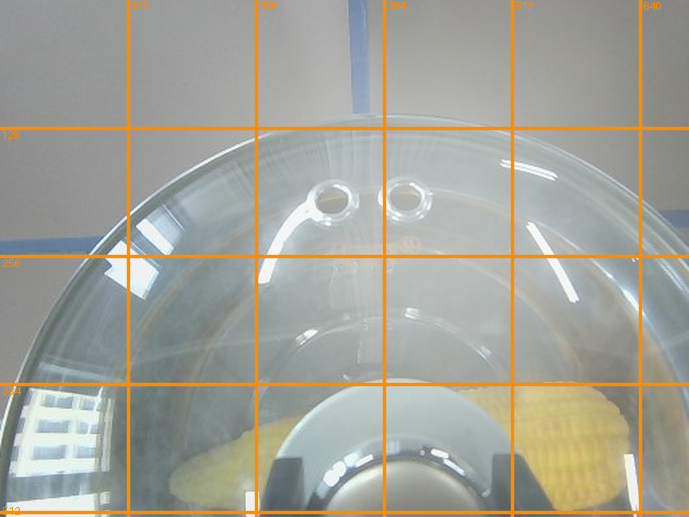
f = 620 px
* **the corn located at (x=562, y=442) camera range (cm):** 21.6
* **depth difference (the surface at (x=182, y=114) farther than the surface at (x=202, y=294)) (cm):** 13.9
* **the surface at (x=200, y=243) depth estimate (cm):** 21.5
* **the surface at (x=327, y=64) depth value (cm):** 35.6
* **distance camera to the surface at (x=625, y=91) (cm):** 34.4
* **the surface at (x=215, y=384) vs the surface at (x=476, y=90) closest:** surface at (x=215, y=384)
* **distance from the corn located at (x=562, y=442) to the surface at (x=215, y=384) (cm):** 12.4
